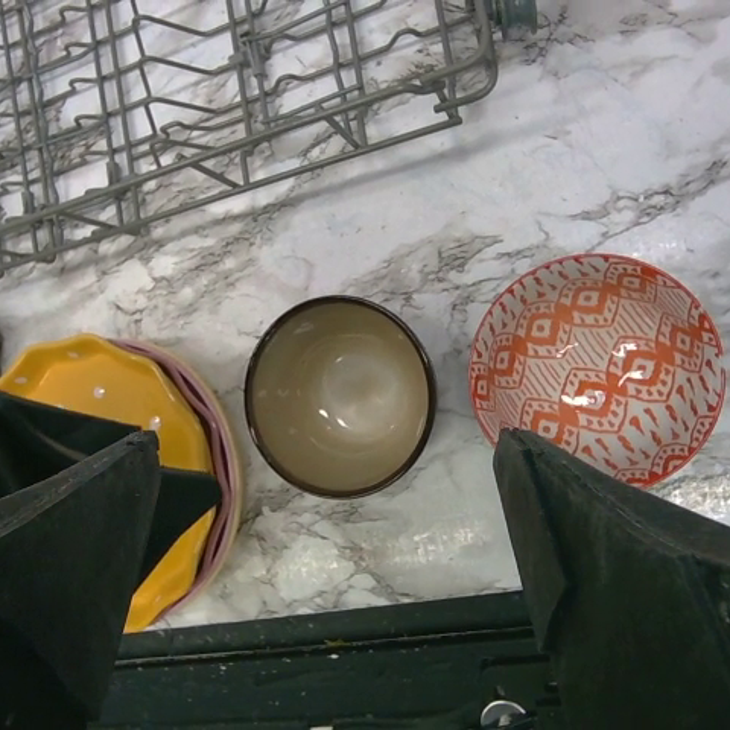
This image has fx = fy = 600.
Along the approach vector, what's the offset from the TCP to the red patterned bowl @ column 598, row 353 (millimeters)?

Around 139 mm.

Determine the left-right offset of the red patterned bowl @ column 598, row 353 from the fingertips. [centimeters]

Right 14.3 cm.

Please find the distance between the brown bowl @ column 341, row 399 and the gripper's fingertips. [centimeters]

Around 24.0 cm.

